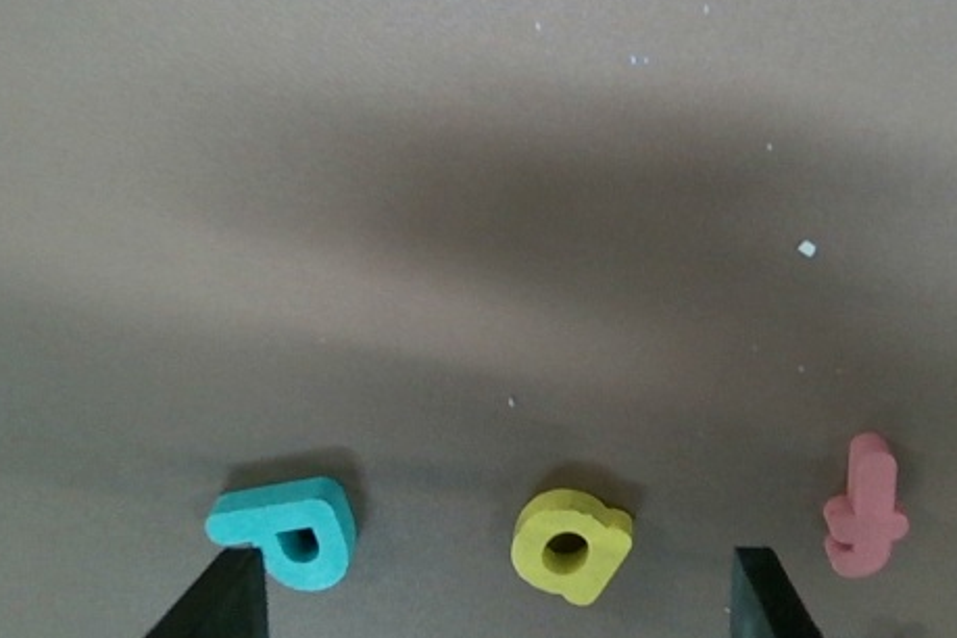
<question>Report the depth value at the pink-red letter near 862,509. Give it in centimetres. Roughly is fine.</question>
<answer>18 cm</answer>
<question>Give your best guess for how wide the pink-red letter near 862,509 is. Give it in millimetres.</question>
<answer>16 mm</answer>
